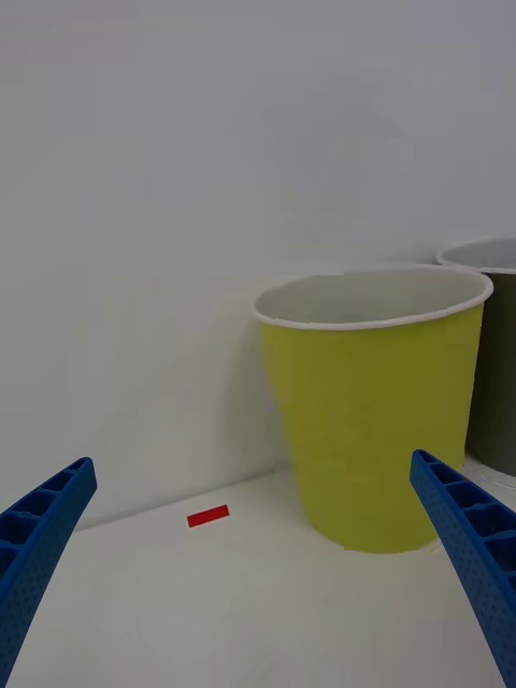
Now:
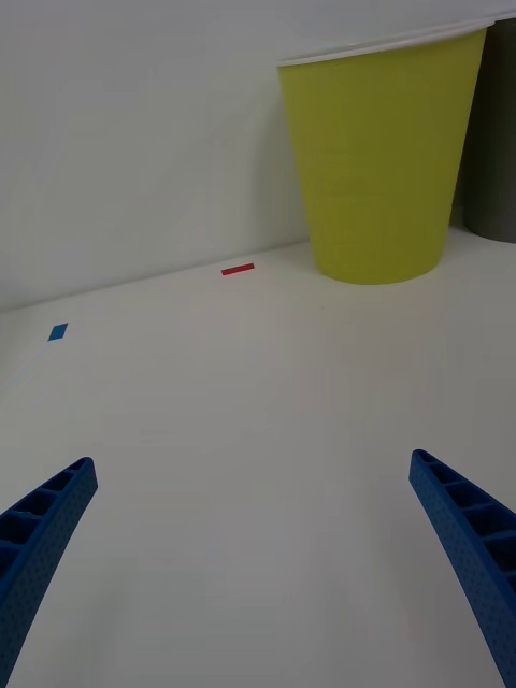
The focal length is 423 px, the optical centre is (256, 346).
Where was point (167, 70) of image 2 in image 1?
[125, 306]
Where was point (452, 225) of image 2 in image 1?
hidden
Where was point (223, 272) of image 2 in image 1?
[189, 520]
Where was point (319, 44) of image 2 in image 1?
[293, 277]
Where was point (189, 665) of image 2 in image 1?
out of view
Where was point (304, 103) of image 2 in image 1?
[290, 363]
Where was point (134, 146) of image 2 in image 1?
[83, 383]
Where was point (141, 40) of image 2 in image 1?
[97, 278]
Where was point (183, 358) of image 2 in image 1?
out of view
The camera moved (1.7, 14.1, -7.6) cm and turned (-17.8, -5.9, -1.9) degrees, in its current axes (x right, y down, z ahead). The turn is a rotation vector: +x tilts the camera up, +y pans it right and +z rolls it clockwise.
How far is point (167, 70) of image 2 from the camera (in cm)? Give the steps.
Match in image 1: (125, 306)
Lens distortion: small
Without the rotation = (125, 306) rotated by (17.8, 5.9, 1.9) degrees = (167, 164)
Disparity in y = 164 - 70 = 94 px
Pixels from centre = 164 - 346 = -182 px
Depth = (focal length * move down - pixels from centre * move ahead) / disparity = (423 * 14.1 - (-182) * (-7.6)) / 94 = (5964.3 - 1383.2) / 94 = 4581.1 / 94 = 48.7 cm
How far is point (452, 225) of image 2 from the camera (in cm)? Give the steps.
Match in image 1: hidden, so can't triangulate
Depth ~ 58.6 cm
